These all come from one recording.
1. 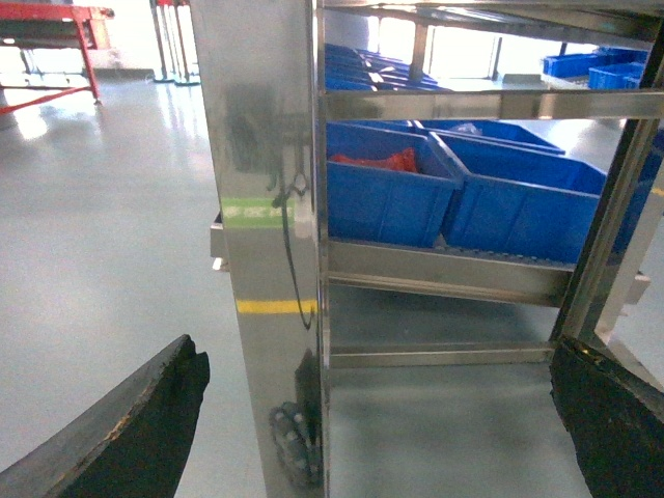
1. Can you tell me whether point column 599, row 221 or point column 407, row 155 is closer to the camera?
Point column 599, row 221.
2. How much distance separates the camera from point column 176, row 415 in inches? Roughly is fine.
3 inches.
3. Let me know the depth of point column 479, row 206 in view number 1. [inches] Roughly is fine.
35 inches.
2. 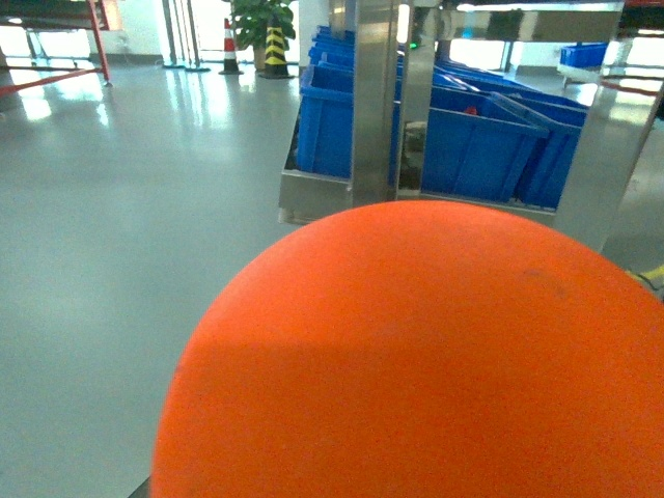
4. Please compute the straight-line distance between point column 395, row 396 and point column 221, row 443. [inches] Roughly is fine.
1 inch.
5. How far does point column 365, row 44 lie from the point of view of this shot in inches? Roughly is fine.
24 inches.
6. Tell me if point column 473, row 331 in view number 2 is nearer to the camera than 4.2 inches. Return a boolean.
True
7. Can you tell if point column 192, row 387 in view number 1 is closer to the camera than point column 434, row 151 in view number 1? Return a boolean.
True
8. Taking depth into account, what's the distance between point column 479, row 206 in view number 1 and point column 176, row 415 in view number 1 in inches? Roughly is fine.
35 inches.
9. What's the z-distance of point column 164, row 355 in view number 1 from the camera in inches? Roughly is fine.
3 inches.
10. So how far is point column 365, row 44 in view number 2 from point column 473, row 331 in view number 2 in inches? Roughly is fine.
25 inches.
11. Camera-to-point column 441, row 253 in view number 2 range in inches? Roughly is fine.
3 inches.
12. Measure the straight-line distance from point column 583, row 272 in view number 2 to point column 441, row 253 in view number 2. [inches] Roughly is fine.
1 inch.
